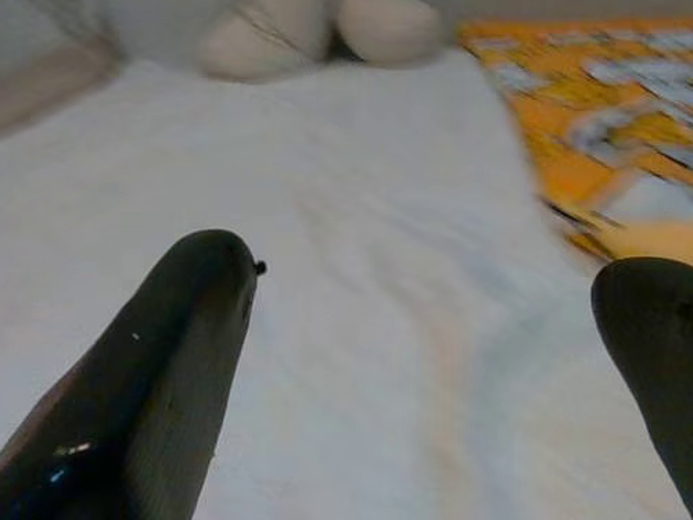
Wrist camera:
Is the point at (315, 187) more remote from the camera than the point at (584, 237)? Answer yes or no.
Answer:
Yes.
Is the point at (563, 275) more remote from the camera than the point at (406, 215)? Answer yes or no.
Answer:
No.
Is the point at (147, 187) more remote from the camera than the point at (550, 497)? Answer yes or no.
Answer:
Yes.
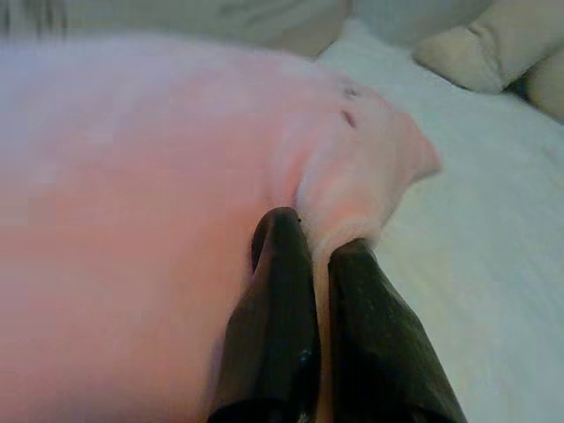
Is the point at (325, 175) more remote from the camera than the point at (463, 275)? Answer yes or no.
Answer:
No.
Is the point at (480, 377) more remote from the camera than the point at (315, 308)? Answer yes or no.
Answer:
Yes.
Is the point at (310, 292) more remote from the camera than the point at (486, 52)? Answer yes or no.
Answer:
No.
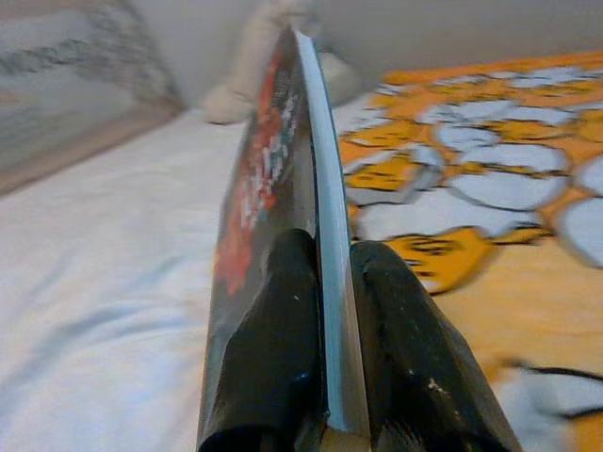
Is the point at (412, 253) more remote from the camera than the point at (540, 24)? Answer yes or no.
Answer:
No.
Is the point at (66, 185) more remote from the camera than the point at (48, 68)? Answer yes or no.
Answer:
No.
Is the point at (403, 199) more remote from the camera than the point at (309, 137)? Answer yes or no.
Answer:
Yes.
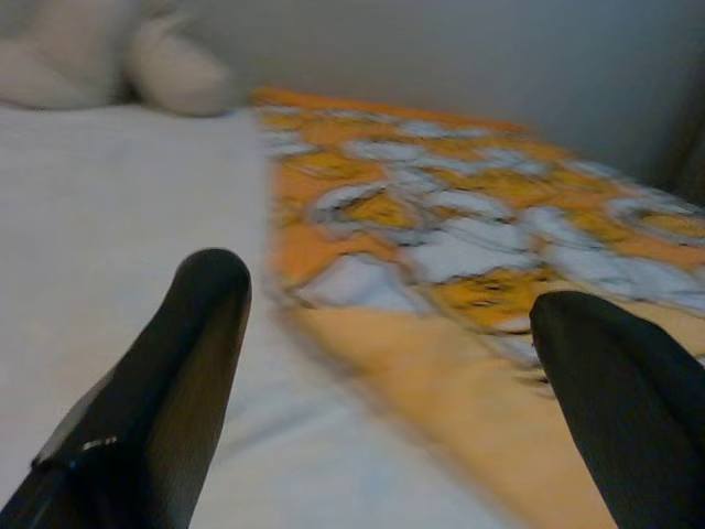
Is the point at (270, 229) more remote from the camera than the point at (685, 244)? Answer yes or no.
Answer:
No.
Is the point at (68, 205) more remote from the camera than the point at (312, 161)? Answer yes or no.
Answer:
No.
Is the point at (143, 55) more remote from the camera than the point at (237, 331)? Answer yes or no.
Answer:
Yes.
